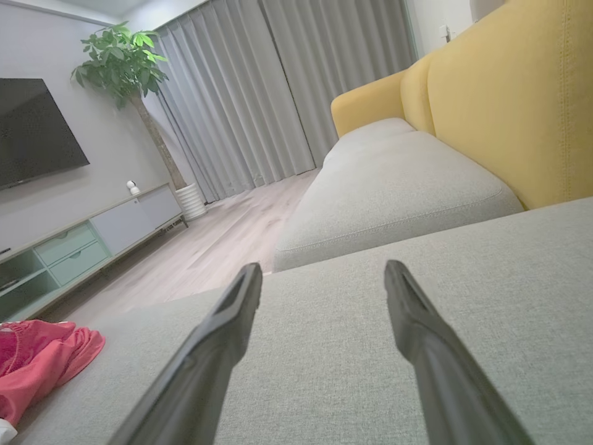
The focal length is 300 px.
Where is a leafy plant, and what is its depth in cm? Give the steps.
Pixel: (120, 55)
Opposite edges: (78, 82), (154, 51)
Span in the image = √((154 - 78)² + (82 - 51)²) = 82 px
True span ≈ 77.5 cm
Distance from the camera = focal length · true span / span in the image = 300 · 77.5 / 82 = 283.5 cm
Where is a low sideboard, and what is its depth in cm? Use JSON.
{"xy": [65, 247], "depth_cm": 197.7}
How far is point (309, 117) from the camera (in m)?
3.638
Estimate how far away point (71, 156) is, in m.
2.435
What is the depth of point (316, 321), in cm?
33.0
